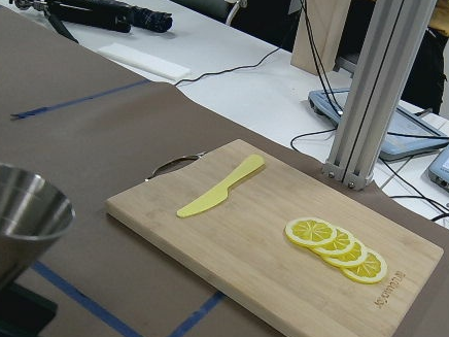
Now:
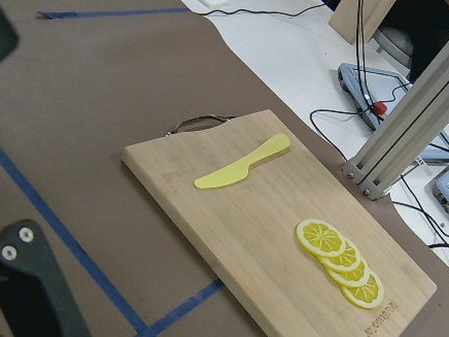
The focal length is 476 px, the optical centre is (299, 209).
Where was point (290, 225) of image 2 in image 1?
[279, 228]
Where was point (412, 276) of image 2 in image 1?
[414, 245]
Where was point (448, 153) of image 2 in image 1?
[435, 139]
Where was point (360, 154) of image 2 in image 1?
[333, 152]
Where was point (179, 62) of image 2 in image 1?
[147, 123]
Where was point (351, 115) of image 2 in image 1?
[331, 132]
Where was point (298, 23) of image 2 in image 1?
[261, 71]
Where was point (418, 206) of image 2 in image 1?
[419, 194]
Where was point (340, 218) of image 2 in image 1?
[328, 212]
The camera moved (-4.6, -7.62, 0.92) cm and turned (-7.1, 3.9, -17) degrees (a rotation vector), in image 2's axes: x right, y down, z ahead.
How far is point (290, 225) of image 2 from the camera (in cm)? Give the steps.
Same point in image 1: (279, 228)
Lens distortion: small
With the camera's turn undone = (279, 228) rotated by (7.1, -3.9, 17) degrees = (251, 158)
Shift in y = 158 - 225 = -67 px
Pixels from centre = 158 - 209 = -51 px
Depth = (focal length * move down - pixels from centre * move ahead) / shift = (476 * (-7.62) - (-51) * 0.92) / (-67) = (-3627.12 - (-46.92)) / (-67) = -3580.2 / (-67) = 53.4 cm
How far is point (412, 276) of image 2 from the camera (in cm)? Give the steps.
Same point in image 1: (414, 245)
Lens distortion: small
With the camera's turn undone = (414, 245) rotated by (7.1, -3.9, 17) degrees = (374, 213)
Shift in y = 213 - 276 = -63 px
Pixels from centre = 213 - 209 = 4 px
Depth = (focal length * move down - pixels from centre * move ahead) / shift = (476 * (-7.62) - 4 * 0.92) / (-63) = (-3627.12 - 3.68) / (-63) = -3630.8 / (-63) = 57.6 cm
